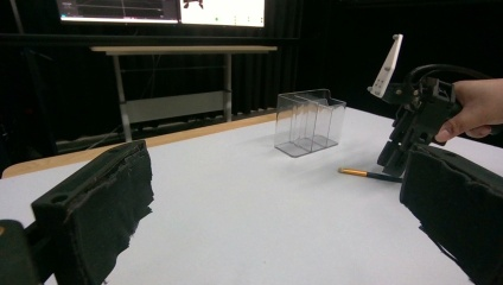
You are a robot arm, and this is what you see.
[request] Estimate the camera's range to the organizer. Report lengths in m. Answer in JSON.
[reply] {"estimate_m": 0.445}
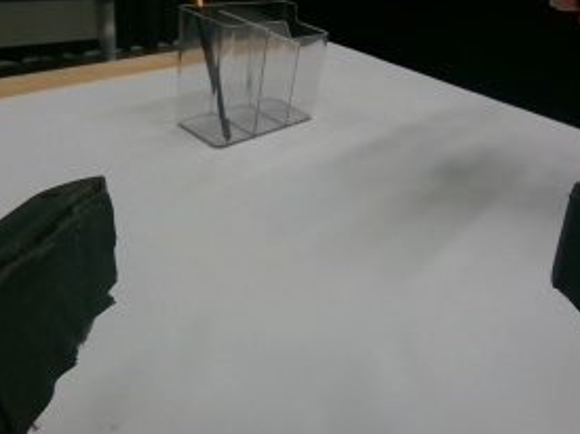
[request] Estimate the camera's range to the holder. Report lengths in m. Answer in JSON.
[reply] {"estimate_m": 0.369}
